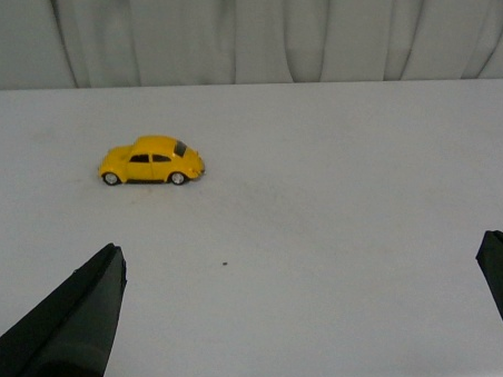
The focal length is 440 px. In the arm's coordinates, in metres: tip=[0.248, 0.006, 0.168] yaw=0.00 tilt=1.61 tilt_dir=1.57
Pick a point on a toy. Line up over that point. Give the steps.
Toy: at (159, 158)
Spot straight below the gripper: below the picture
Error right in the picture ≈ -0.110 m
Error up in the picture ≈ 0.356 m
Picture right, in the arm's axes = (cos(yaw), sin(yaw)) = (cos(0.00), sin(0.00)) = (1.000, 0.000)
Picture up, in the arm's axes = (-sin(yaw), cos(yaw)) = (0.000, 1.000)
Move = error right * picture right + error up * picture up = -0.110 * (1.000, 0.000) + 0.356 * (0.000, 1.000) = (-0.110, 0.356) m
Target = tip + move = (0.248, 0.006) + (-0.110, 0.356) = (0.138, 0.362) m
Distance to move = sqrt((-0.110)^2 + 0.356^2) = 0.373 m
Already lined up (within 0.02 m)? 0.373 >= 0.02, so no
